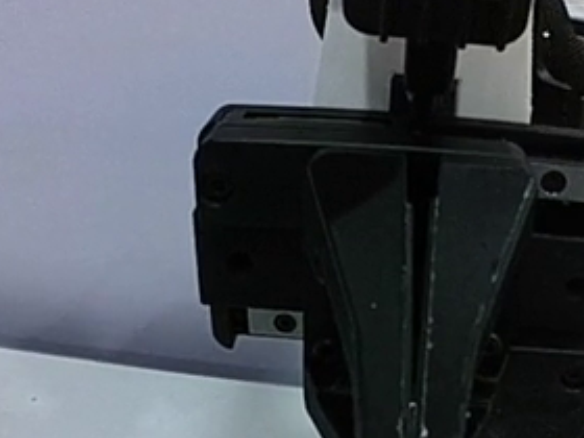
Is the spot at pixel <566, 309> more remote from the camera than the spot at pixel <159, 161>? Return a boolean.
False
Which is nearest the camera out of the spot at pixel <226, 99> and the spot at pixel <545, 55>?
The spot at pixel <545, 55>.
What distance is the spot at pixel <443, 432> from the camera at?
10.2 centimeters.
